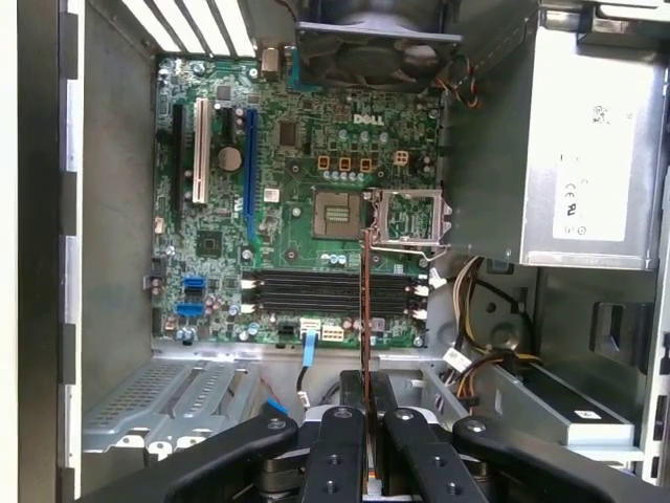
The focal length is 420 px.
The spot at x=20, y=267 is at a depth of 8 inches.
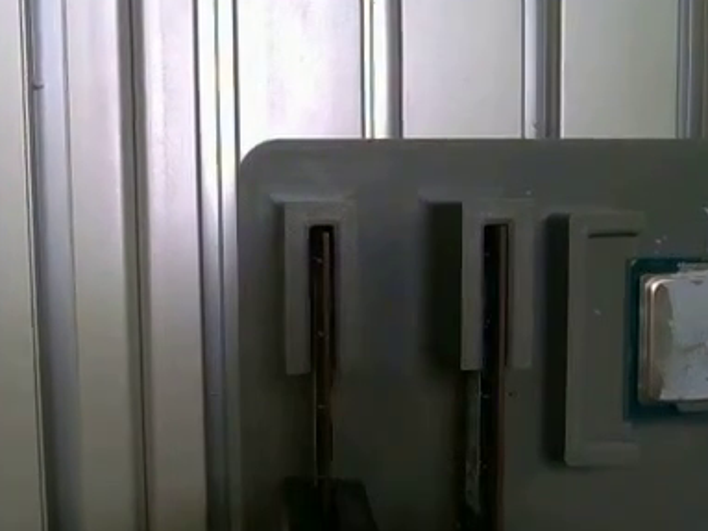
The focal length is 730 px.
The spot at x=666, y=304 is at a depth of 7 inches.
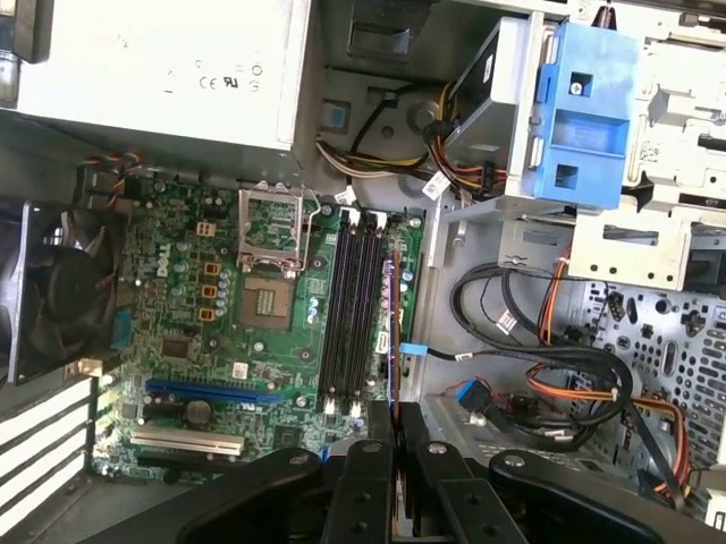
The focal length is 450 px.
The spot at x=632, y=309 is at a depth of 13 inches.
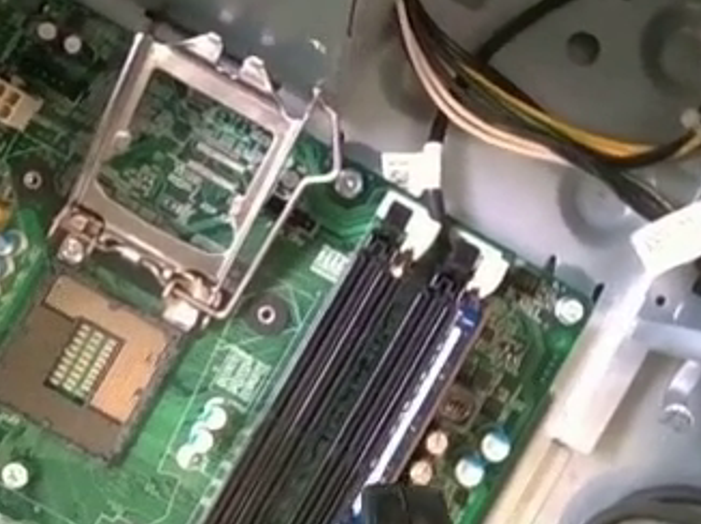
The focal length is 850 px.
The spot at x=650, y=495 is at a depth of 10 inches.
